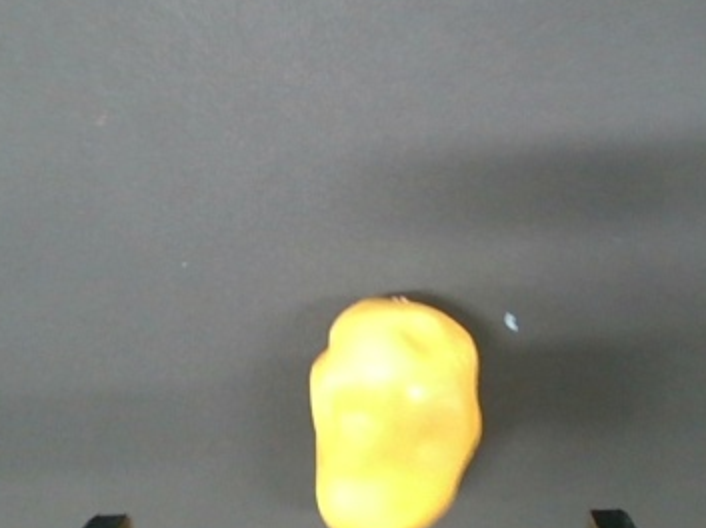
<question>How far is the point at (269, 51) from me, looking through this camera in cm?</question>
<answer>29 centimetres</answer>
<question>Let me know the depth of the point at (535, 223). Answer in cm.</question>
<answer>29 centimetres</answer>
<question>Depth of the point at (651, 319) from the viewer in cm?</question>
<answer>30 centimetres</answer>
<question>depth of the point at (519, 49)
Answer in cm.</question>
<answer>28 centimetres</answer>
<question>Between the point at (367, 303) and the point at (671, 255), what's the distance in cm?</question>
<answer>12 centimetres</answer>
<question>Any idea how far the point at (535, 223) is from the point at (269, 51) in cm?</question>
<answer>12 centimetres</answer>
